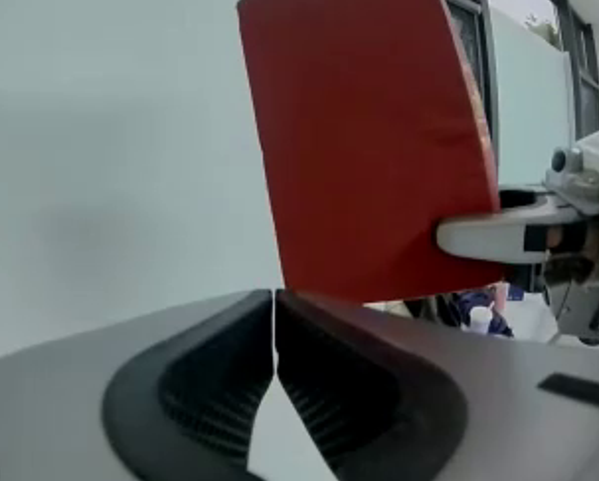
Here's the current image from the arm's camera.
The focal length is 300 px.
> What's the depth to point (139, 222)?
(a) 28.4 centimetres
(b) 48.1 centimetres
(b)
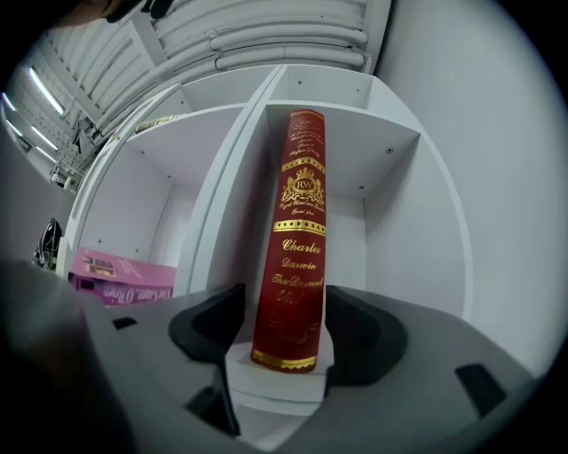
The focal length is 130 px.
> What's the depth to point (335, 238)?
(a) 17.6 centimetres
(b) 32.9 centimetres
(b)
